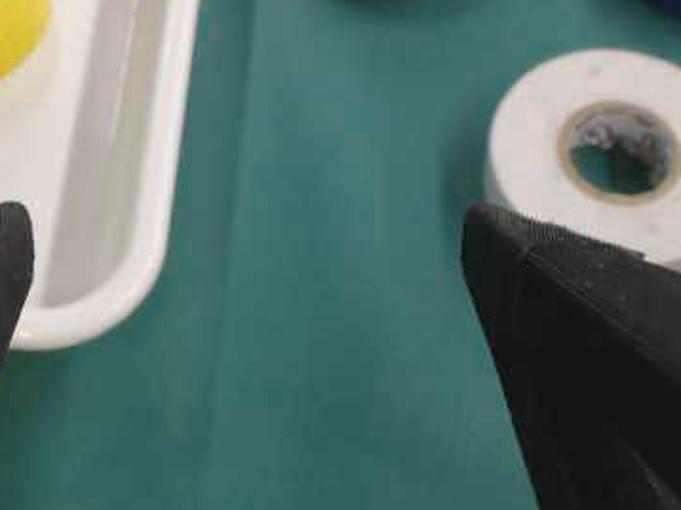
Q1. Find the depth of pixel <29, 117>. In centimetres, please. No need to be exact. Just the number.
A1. 39

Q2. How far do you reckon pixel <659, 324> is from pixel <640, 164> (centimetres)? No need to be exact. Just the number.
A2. 29

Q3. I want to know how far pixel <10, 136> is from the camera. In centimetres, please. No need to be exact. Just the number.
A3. 39

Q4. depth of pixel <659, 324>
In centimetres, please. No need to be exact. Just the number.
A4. 11

